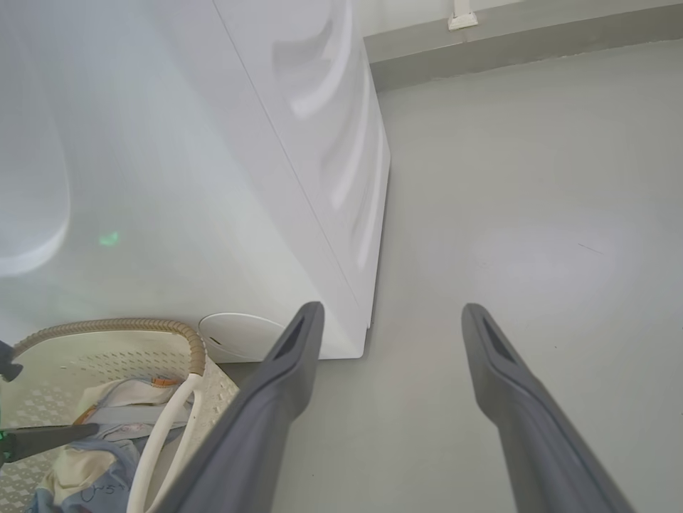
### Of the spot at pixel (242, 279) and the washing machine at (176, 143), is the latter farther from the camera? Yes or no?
No

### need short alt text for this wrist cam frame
Gripper beside a white appliance and laundry basket

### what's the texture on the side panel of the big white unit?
It has smooth, curved ridges pressed into it.

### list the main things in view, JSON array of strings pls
["white appliance", "laundry basket", "clothes", "gripper fingers", "grey floor"]

